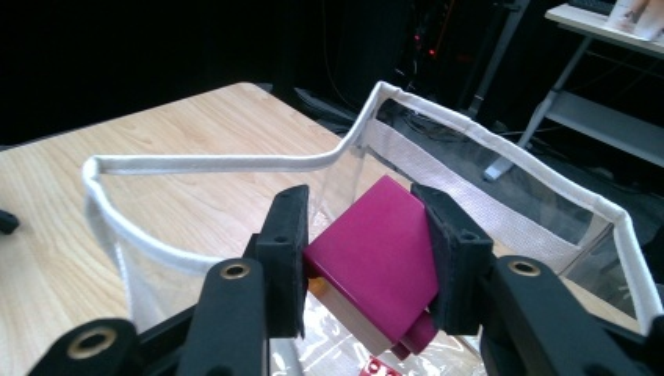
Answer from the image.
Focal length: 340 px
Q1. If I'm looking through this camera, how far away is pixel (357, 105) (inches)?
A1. ~67.3 in

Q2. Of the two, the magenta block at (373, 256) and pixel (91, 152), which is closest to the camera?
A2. the magenta block at (373, 256)

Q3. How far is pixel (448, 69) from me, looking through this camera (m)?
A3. ~1.912 m

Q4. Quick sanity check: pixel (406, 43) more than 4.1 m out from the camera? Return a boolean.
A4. false

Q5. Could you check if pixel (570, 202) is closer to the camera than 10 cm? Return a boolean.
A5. false

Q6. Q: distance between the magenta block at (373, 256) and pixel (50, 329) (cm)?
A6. ~34.7 cm

